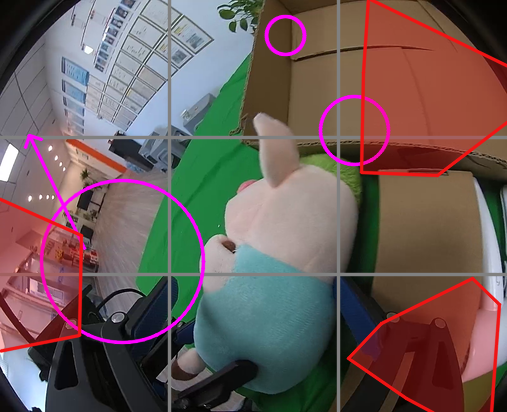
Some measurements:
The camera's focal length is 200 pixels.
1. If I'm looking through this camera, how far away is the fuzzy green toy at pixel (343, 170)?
Its depth is about 118 millimetres.
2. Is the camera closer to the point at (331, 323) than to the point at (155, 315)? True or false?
False.
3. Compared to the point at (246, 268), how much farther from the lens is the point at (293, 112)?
I'd say 99 millimetres.
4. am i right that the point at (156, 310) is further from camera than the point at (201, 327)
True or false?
False.
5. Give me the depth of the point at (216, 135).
It's about 358 millimetres away.
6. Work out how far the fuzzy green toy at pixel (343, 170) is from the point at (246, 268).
I get 88 millimetres.
